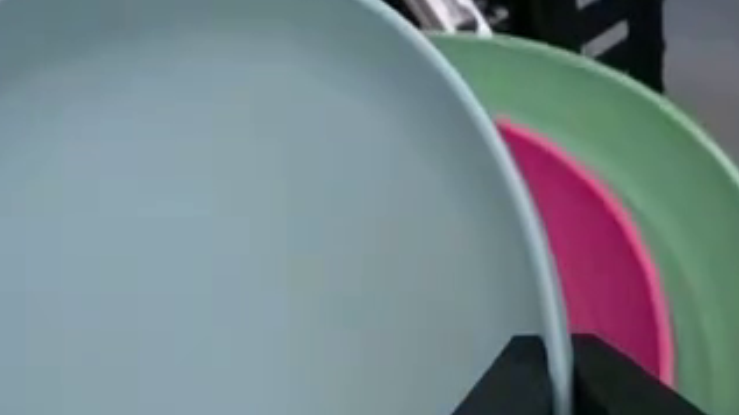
Has the magenta plate at (602, 262) got more than 230 mm of space between it and the camera? Answer yes or no.
Answer:
No
Point to a grey-blue plate, then give the depth in mm.
Answer:
(127, 250), 166 mm
